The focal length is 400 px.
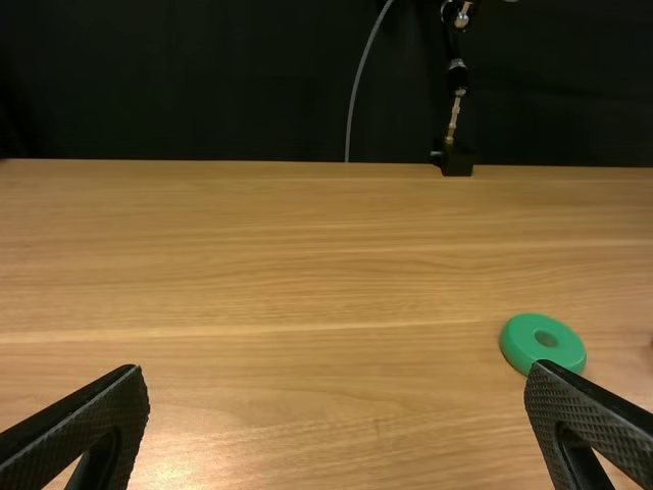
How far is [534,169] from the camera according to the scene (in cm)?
63.7

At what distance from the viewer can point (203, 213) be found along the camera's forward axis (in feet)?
1.477

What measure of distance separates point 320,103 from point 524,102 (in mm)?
362

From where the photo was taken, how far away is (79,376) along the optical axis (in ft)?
0.849

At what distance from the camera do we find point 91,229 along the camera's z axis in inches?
16.08

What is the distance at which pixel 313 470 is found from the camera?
218 millimetres

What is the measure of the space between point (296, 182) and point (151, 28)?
0.303m

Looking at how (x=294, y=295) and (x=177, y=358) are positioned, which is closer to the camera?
(x=177, y=358)

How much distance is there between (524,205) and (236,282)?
38.9cm

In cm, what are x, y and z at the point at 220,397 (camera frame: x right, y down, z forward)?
(-6.9, 9.9, 25.3)

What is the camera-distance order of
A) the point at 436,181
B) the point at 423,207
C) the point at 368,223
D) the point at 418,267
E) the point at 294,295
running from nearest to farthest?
the point at 294,295
the point at 418,267
the point at 368,223
the point at 423,207
the point at 436,181

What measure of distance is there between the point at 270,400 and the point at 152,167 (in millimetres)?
415

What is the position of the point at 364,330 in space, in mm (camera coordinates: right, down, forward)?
(27, 68, 312)

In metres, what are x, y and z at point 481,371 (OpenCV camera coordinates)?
(0.108, 0.092, 0.284)

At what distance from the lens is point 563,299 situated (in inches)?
14.18

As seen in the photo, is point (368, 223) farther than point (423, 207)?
No

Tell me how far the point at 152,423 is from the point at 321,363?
0.368 ft

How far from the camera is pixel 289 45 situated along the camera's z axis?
0.594 meters

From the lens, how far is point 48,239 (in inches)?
15.32

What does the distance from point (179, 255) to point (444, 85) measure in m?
0.502

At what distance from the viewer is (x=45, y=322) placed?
0.297 m

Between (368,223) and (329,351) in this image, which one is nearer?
(329,351)

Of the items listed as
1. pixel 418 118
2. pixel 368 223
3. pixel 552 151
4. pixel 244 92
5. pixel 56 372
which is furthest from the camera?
pixel 552 151
